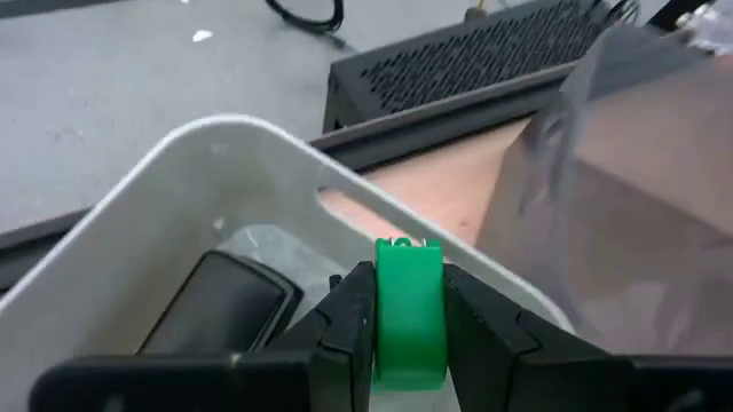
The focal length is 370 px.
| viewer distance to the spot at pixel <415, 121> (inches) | 8 |
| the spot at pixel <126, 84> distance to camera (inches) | 42 |
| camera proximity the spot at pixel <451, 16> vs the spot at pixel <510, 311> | spot at pixel <510, 311> |
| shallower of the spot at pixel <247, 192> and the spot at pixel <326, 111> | spot at pixel <247, 192> |
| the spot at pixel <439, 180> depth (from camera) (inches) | 8 |
